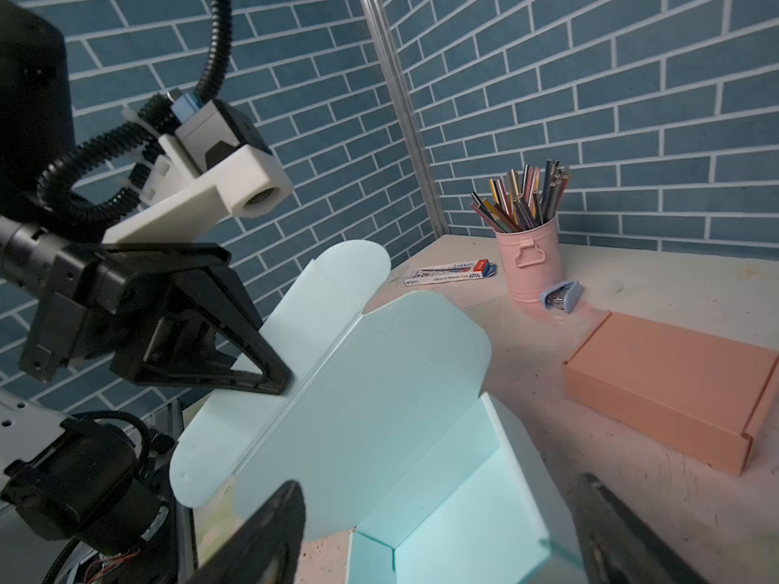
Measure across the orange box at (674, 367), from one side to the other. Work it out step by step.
Real size ≈ 11.1 cm
Edges: (645, 433), (692, 330)
Size in pixels = sqrt((692 - 645)^2 + (433 - 330)^2) = 113 px
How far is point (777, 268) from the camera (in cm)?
42.4
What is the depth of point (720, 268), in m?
0.46
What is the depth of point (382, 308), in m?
0.20
